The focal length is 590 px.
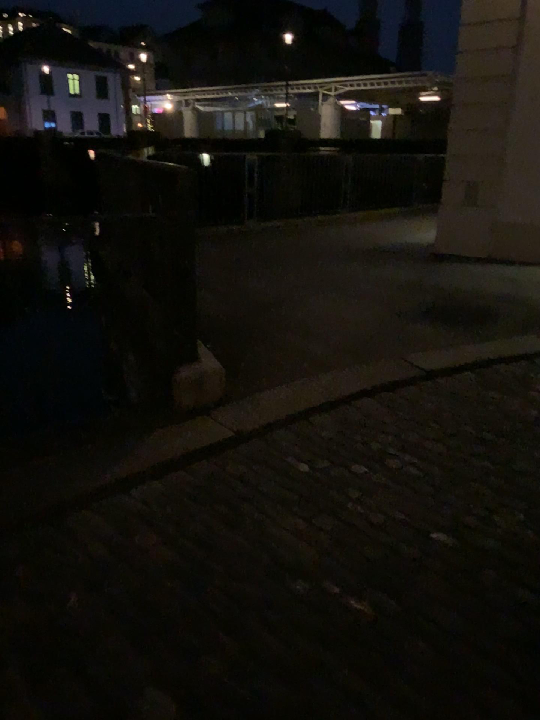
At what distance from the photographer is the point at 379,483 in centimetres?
252

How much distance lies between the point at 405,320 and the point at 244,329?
1.27 m

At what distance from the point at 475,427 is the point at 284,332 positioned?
1710 mm

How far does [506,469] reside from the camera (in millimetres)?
2582

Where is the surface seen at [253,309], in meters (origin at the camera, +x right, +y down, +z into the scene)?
(-0.13, -0.35, 4.84)

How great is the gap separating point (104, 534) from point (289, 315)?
9.20 ft

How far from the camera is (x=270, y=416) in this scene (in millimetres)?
3127

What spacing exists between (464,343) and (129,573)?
9.76ft

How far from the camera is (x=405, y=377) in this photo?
361 centimetres

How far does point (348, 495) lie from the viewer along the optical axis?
95.9 inches

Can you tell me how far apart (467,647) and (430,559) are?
0.39m

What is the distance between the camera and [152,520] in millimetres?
2279

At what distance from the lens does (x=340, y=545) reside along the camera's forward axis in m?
2.11

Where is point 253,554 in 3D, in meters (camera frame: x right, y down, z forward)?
(-0.05, 0.70, 2.06)

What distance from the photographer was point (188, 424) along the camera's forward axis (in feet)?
9.80

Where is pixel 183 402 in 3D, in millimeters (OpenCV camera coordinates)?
(-457, 266, 3156)

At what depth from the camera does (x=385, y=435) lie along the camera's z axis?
293 centimetres
